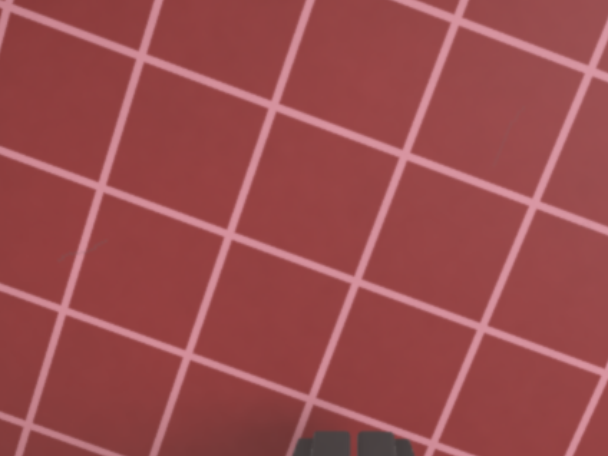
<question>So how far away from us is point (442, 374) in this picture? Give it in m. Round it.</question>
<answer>0.13 metres</answer>
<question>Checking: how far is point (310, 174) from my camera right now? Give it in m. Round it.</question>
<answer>0.12 metres</answer>
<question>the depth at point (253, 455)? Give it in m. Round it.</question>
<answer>0.13 metres</answer>
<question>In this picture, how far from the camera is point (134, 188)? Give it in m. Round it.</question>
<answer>0.13 metres</answer>
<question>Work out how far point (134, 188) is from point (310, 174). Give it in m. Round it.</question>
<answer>0.03 metres</answer>
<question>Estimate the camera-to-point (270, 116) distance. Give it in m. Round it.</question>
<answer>0.12 metres</answer>
